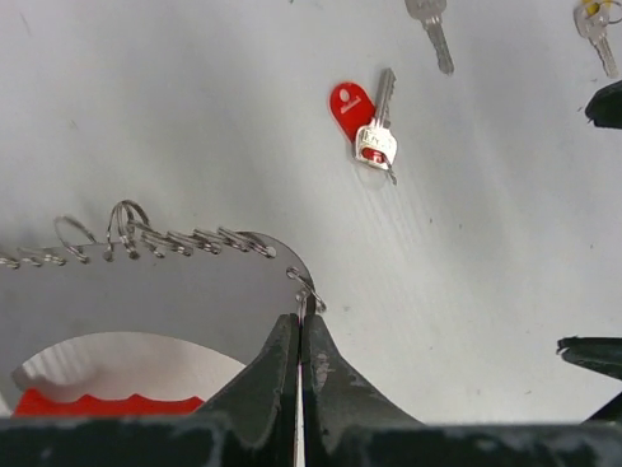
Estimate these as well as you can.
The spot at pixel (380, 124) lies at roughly 26.4 centimetres from the camera.
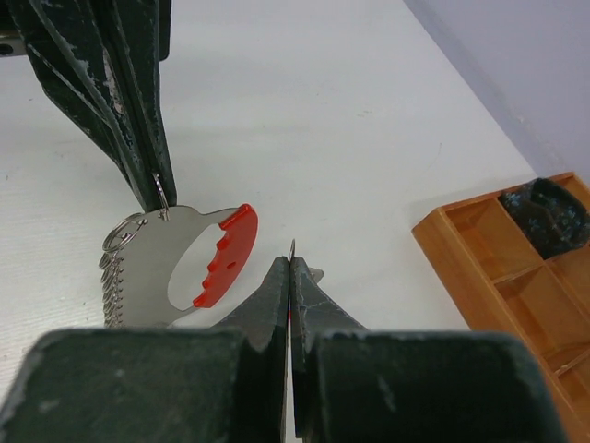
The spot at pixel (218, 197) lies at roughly 34.4 centimetres from the camera.
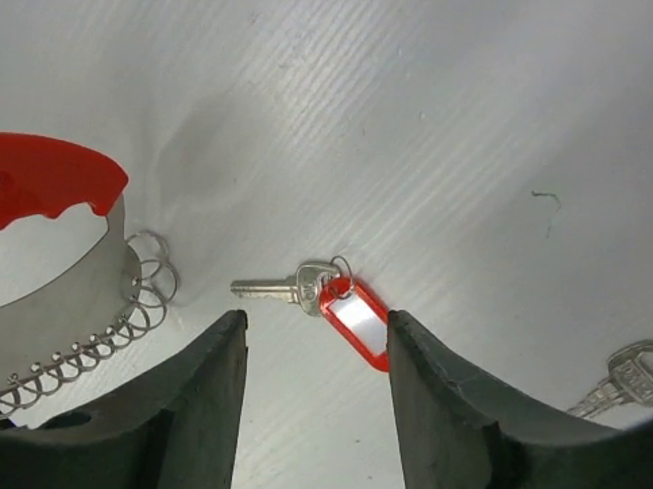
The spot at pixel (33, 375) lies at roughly 19.0 centimetres from the camera.
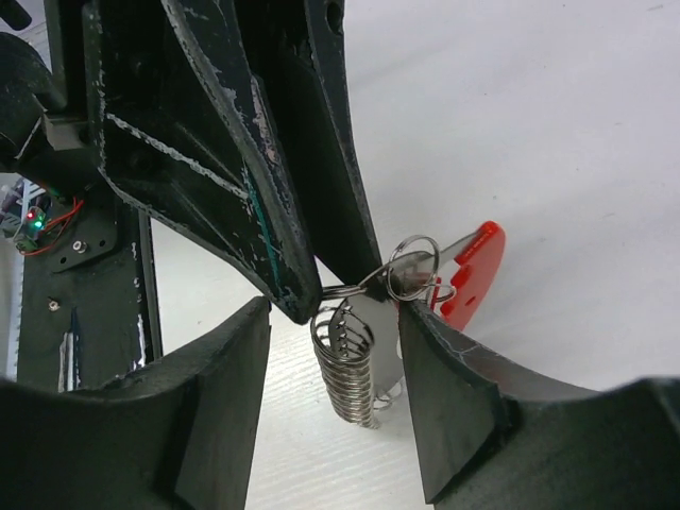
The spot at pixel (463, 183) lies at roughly 29.8 centimetres from the camera.
